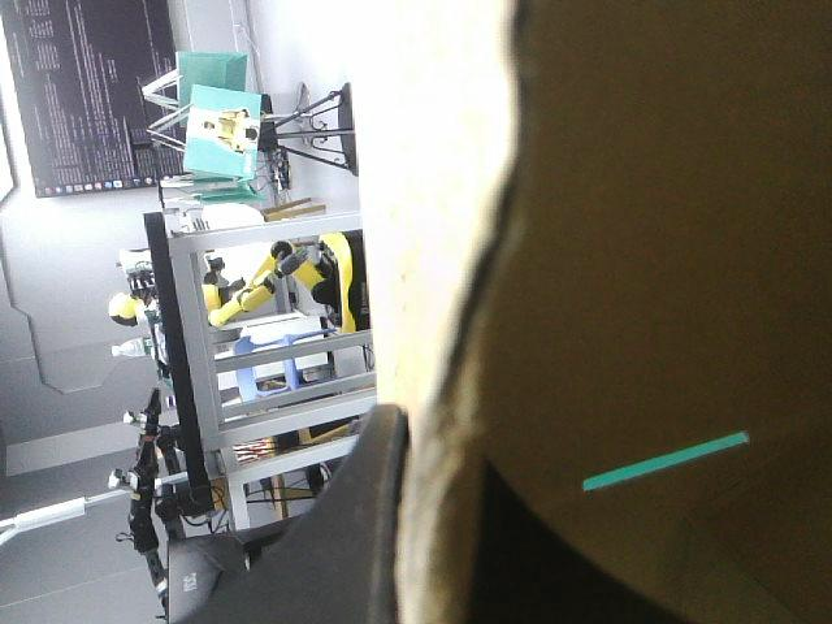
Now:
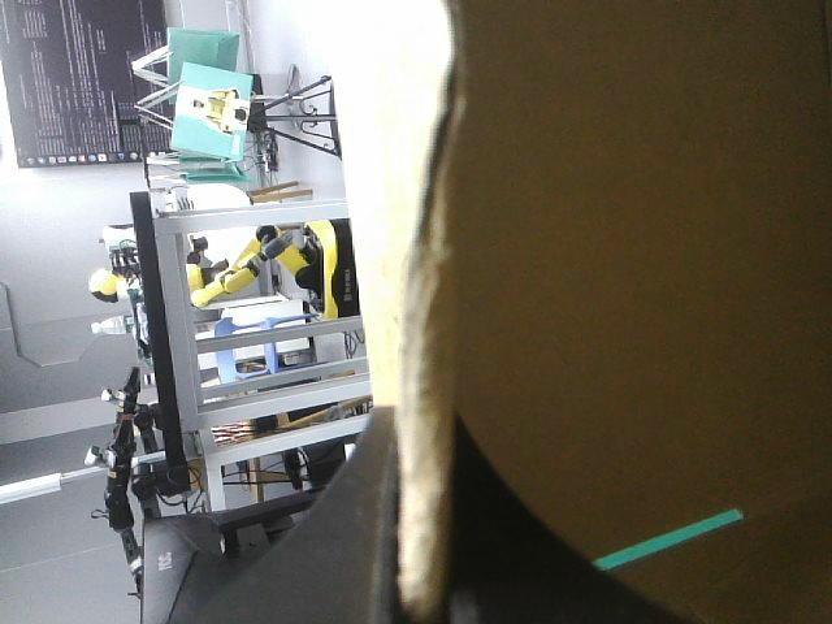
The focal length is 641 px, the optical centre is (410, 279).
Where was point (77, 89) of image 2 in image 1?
[91, 117]
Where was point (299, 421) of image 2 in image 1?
[321, 437]
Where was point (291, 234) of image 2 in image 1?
[306, 250]
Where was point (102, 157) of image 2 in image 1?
[117, 184]
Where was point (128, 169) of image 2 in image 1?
[143, 194]
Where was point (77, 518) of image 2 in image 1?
[102, 542]
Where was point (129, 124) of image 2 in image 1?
[142, 148]
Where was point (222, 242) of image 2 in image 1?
[238, 259]
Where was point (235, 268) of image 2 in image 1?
[252, 286]
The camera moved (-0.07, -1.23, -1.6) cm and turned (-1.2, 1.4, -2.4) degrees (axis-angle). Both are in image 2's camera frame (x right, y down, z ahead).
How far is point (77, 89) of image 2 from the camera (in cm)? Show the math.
In image 1: (91, 117)
Lens distortion: small
Corrected for the turn = (91, 117) rotated by (1.2, -1.4, 2.4) degrees = (77, 87)
Parallax in y = 87 − 89 = -2 px, too small to triangulate
Depth by eye ≈ 489.4 cm
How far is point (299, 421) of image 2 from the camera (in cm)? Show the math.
In image 1: (321, 437)
Lens distortion: small
Corrected for the turn = (321, 437) rotated by (1.2, -1.4, 2.4) degrees = (299, 419)
Parallax in y = 419 − 421 = -2 px, too small to triangulate
Depth by eye ≈ 292.2 cm
